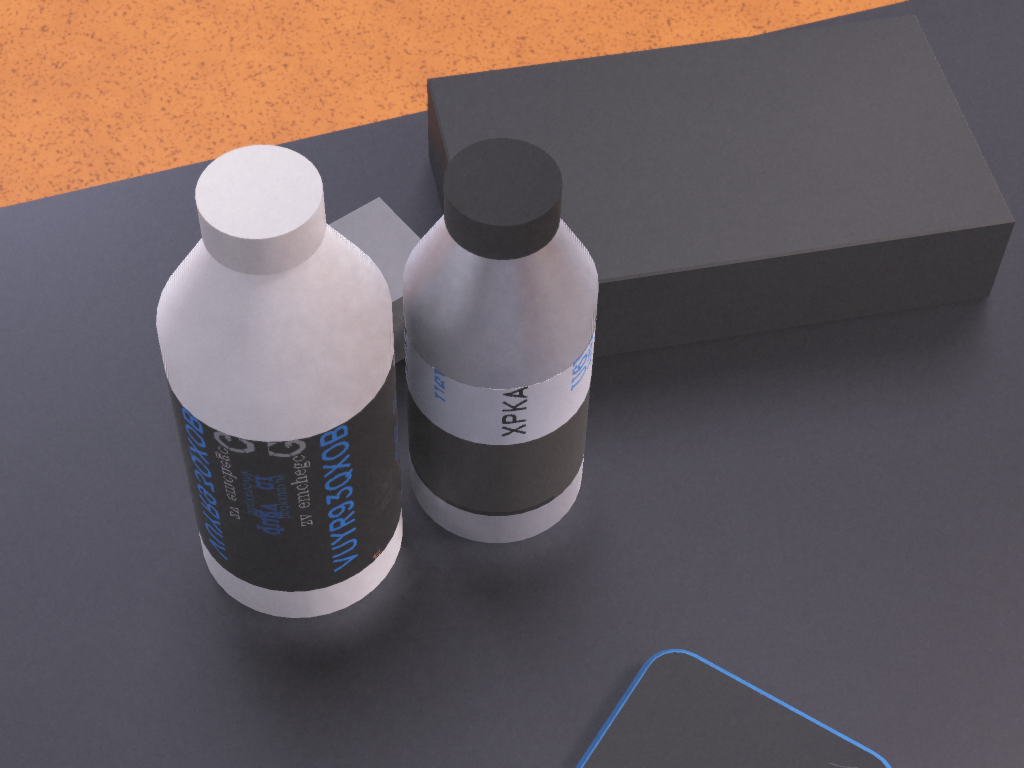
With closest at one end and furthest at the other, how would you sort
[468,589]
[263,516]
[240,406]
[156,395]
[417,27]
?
[240,406], [263,516], [468,589], [156,395], [417,27]

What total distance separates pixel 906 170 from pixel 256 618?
249 millimetres

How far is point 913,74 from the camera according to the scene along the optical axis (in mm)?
635

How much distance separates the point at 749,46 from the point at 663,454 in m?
0.149

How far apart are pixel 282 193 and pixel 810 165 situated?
221 mm

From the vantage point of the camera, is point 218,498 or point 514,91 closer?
point 218,498

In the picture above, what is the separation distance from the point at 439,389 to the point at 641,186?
12.4cm

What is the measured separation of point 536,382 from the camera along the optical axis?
507mm

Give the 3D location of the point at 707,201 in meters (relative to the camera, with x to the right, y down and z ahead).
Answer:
(0.062, -0.057, 0.599)

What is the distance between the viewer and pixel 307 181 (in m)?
0.451

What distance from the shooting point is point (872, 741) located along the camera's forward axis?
0.532 m

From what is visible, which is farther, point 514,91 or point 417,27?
point 417,27

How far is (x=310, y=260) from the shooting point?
1.505ft

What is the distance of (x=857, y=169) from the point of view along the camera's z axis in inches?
23.97

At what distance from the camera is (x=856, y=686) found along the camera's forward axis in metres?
0.542

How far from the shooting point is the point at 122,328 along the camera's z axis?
61.4 cm

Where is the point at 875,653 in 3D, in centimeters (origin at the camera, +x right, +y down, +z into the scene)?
(10.5, 7.8, 54.8)

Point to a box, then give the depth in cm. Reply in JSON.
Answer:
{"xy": [750, 178], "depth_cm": 60.6}
